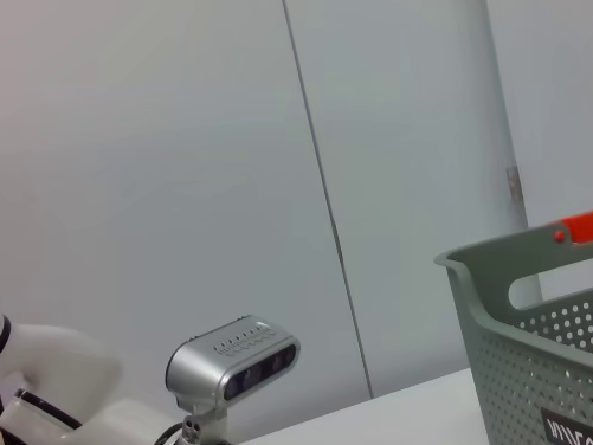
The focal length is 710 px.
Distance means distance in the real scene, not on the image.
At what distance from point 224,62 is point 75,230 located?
252mm

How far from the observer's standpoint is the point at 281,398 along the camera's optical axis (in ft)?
2.84

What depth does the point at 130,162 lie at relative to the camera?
2.666 feet

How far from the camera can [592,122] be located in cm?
76.0

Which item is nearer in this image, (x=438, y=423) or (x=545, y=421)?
(x=545, y=421)

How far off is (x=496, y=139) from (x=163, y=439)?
1.983 ft

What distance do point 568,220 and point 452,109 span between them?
33.2cm

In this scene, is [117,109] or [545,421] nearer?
[545,421]

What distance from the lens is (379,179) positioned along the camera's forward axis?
884 millimetres

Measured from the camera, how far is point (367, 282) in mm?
887

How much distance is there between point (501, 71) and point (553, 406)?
567mm

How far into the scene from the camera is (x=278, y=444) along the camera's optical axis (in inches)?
31.00

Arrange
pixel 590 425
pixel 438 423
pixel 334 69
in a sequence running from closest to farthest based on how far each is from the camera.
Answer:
pixel 590 425, pixel 438 423, pixel 334 69

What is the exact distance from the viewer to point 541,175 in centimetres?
85.7

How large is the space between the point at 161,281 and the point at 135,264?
0.03m

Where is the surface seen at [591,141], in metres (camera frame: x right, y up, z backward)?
(0.320, 0.088, -0.768)

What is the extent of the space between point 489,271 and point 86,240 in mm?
449

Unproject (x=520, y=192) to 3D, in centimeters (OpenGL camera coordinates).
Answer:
(28.6, 3.9, -90.6)

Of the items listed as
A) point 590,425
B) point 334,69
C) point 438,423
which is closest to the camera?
point 590,425

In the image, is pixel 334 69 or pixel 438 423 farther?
pixel 334 69

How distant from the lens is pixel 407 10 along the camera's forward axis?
34.64 inches

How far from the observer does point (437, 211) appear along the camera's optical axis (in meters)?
0.90

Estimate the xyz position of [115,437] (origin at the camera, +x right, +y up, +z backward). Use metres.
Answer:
(-0.122, -0.146, -0.497)
